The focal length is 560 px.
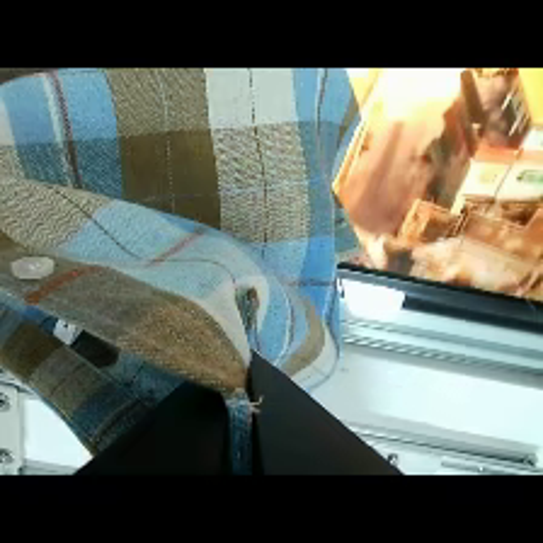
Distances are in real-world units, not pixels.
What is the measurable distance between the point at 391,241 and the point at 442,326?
87 mm

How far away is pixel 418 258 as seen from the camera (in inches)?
15.73

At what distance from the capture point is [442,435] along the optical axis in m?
0.486

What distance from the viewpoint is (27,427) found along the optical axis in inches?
20.71

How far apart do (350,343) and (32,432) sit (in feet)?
1.019

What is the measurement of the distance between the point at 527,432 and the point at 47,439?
0.434 meters

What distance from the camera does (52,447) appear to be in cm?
53.8

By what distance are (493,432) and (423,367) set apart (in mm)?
97

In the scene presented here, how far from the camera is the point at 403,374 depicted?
45.7cm

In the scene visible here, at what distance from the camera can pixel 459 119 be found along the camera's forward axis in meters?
0.346

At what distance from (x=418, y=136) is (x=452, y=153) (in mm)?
26

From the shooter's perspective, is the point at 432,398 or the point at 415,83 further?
the point at 432,398

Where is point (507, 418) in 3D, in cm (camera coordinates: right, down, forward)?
(23.0, 9.9, 47.2)

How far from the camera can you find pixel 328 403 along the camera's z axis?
478 mm

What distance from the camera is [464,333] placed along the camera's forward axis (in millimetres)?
432

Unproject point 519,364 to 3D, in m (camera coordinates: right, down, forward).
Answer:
(0.227, 0.051, 0.445)

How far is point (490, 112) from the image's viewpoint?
34.2cm

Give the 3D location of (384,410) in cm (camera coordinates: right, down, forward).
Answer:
(12.7, 9.4, 47.8)

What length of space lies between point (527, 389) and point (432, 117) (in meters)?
0.245
